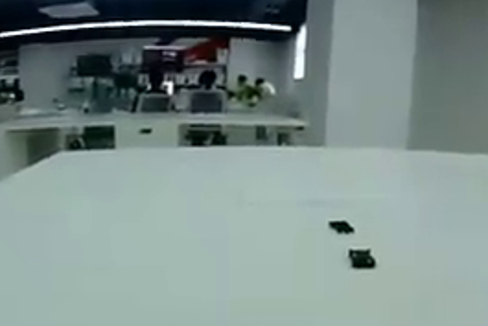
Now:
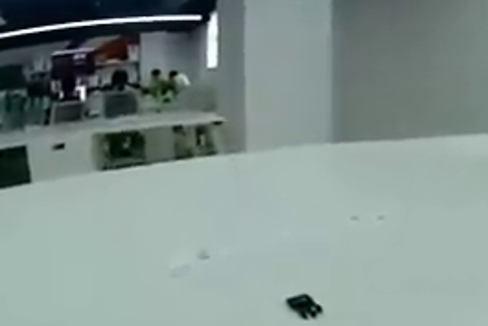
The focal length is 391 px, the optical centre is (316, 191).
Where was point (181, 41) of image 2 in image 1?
[269, 50]
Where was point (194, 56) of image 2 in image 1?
[281, 65]
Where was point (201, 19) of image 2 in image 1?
[291, 30]
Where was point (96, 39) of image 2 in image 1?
[186, 39]
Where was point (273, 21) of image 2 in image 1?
[358, 36]
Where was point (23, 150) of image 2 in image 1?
[110, 129]
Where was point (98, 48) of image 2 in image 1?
[188, 48]
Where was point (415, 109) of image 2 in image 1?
out of view
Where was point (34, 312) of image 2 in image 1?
[136, 208]
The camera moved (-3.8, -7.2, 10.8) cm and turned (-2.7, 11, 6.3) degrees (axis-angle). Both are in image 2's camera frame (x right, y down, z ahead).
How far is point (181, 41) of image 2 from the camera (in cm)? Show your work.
In image 1: (269, 50)
Lens distortion: too large to triangulate
Depth ≈ 498.1 cm
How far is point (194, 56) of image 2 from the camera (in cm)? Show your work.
In image 1: (281, 65)
Lens distortion: too large to triangulate
Depth ≈ 509.7 cm
